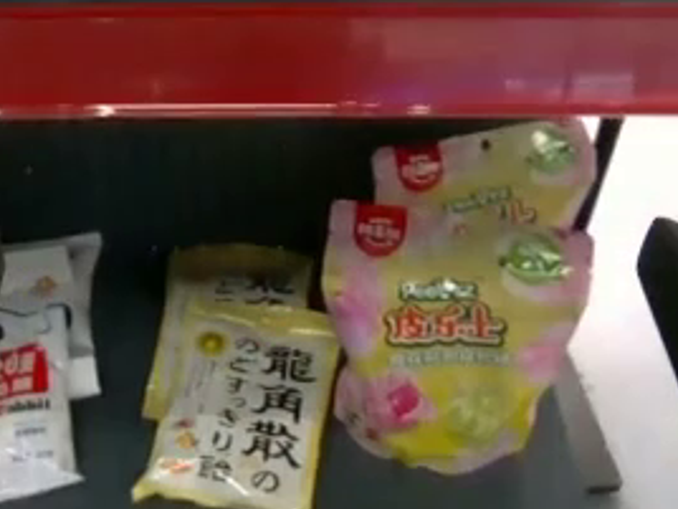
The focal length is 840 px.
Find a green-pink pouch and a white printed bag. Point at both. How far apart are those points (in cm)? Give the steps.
Green-pink pouch: pixel (461, 327), depth ≈ 56.7 cm
White printed bag: pixel (256, 416), depth ≈ 64.8 cm
Difference across the image ≈ 15.7 cm
Depth difference = 64.8 - 56.7 = 8.1 cm
Straight-line distance = sqrt(difference across the image^2 + depth difference^2) = sqrt(15.7^2 + 8.1^2) = 17.7 cm
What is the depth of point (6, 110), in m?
0.313
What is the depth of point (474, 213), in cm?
56.8
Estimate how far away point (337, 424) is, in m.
0.669
